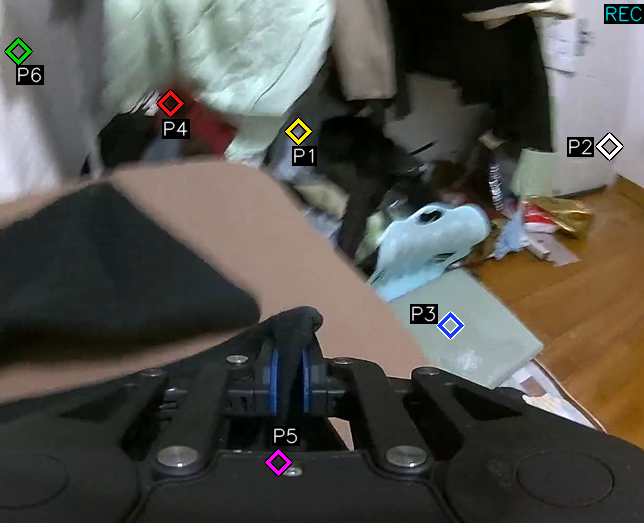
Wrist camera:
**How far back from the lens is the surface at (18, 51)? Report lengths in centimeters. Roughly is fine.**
approximately 55 centimetres

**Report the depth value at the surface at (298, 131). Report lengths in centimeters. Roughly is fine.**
approximately 99 centimetres

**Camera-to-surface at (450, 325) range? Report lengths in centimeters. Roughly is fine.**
approximately 99 centimetres

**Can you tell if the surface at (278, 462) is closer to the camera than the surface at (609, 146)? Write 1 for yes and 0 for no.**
1

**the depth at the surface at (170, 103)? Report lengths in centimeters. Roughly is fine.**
approximately 73 centimetres

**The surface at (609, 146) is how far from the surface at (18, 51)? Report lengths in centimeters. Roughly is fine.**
approximately 264 centimetres

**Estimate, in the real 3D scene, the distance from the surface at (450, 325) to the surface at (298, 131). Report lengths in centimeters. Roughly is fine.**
approximately 65 centimetres

